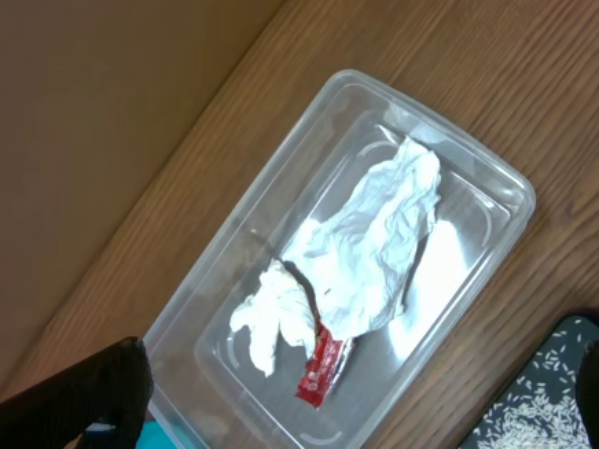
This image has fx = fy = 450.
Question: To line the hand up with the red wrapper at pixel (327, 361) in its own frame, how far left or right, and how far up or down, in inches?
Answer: left by 1.2in and down by 8.6in

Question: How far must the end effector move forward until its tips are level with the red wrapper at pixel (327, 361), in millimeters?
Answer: 222mm

